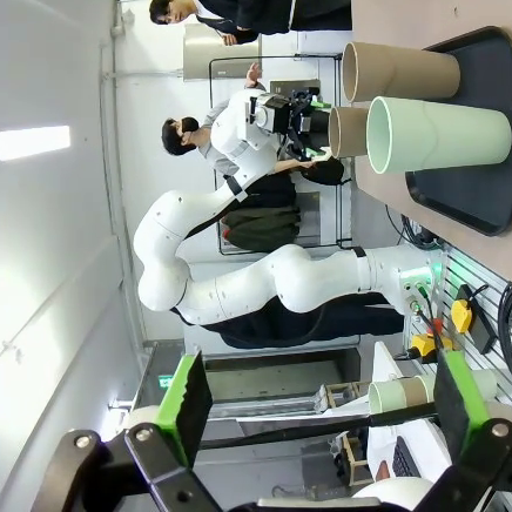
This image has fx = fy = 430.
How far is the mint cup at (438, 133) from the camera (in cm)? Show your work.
Actual size ~ 7.2 cm
Opposite edges: (438, 103), (438, 168)
Size in the image = 168 - 103 = 65 px
Depth = focal length * actual size / size in the image = 430 * 7.2 / 65 = 47.6 cm
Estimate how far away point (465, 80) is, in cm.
54.2
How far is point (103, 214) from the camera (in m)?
4.152
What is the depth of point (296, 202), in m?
4.571
